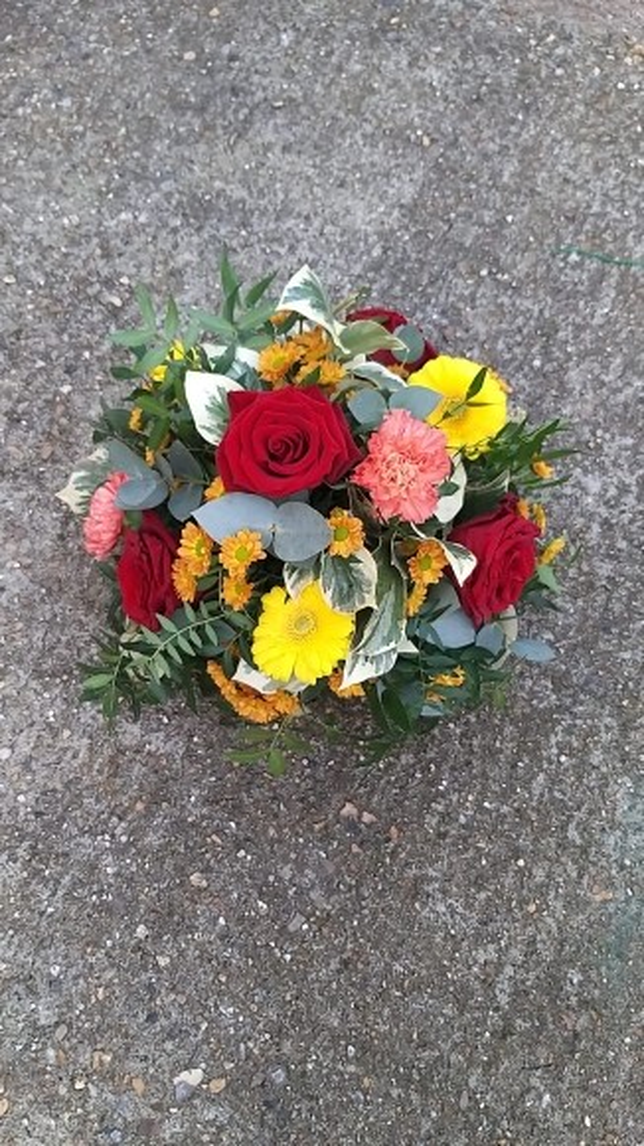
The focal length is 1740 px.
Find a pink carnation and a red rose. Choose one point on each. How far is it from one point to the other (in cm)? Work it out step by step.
Pink carnation: at (403, 467), depth ≈ 106.5 cm
Red rose: at (283, 443), depth ≈ 105.6 cm
Offset in the image plane ≈ 7.5 cm
Depth offset = 106.5 − 105.6 = 0.9 cm
Distance = √(offset in the image plane² + depth offset²) = √(7.5² + 0.9²) = 7.6 cm
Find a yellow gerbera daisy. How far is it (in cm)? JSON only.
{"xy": [301, 635], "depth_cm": 112.6}
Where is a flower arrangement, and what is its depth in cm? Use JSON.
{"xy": [309, 516], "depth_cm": 108.0}
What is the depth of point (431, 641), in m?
1.180
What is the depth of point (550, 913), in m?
1.386
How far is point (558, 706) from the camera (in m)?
1.425
